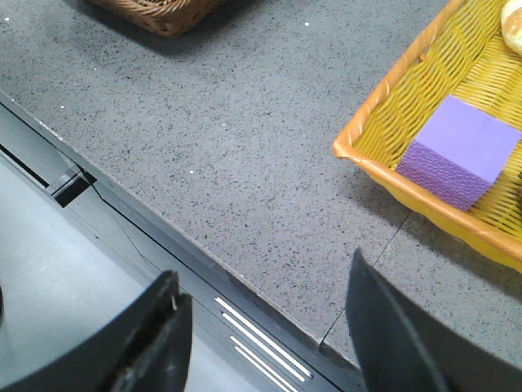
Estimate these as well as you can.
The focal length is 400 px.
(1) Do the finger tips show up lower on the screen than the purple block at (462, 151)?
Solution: Yes
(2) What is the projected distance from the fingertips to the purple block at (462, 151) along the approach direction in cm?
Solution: 17.9 cm
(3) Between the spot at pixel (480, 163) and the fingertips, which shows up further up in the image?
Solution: The spot at pixel (480, 163)
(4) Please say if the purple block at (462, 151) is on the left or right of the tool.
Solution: Right
